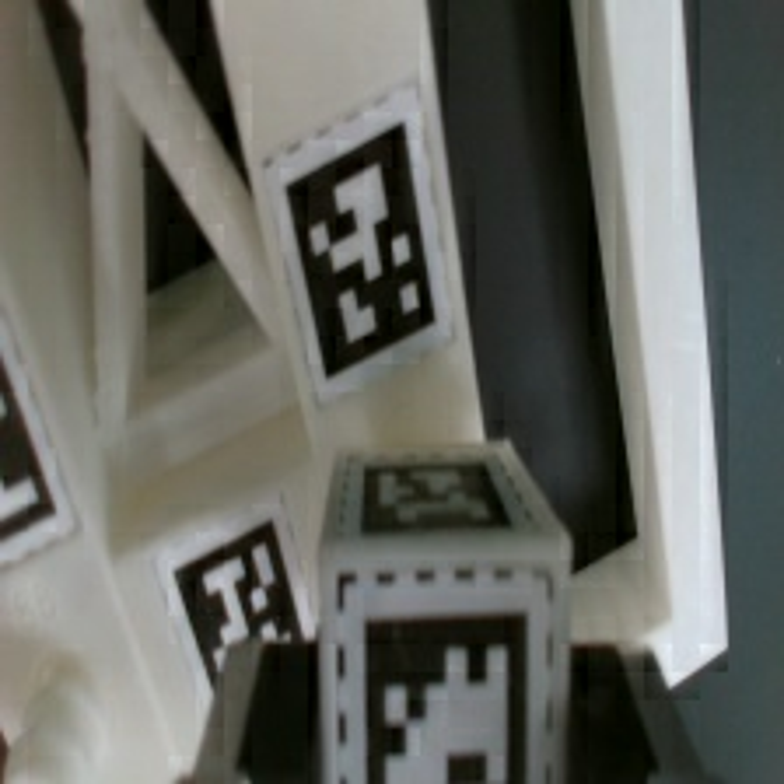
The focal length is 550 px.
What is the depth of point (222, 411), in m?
0.104
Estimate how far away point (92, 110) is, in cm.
8.9
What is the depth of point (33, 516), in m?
0.097
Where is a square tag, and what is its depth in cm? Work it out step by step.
Position in the image: (355, 215)
Opposite edges: (289, 260), (436, 228)
Apparent span = √((436 − 289)² + (260 − 228)²) = 150 px
Physical span ≈ 2.4 cm
Distance = focal length × physical span / apparent span = 550 × 2.4 / 150 = 8.8 cm
